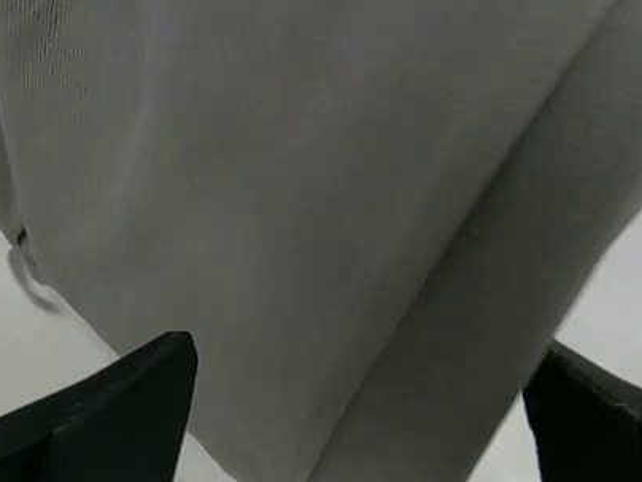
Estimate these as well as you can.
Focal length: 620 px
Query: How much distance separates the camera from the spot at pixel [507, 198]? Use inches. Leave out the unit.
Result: 4.3
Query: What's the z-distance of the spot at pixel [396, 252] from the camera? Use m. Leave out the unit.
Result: 0.124
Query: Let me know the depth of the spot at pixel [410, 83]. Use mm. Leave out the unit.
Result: 114
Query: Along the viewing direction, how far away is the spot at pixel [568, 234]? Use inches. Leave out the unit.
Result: 4.1
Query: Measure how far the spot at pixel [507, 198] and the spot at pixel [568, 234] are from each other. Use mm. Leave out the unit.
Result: 12
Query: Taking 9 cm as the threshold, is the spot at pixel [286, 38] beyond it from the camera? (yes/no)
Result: yes
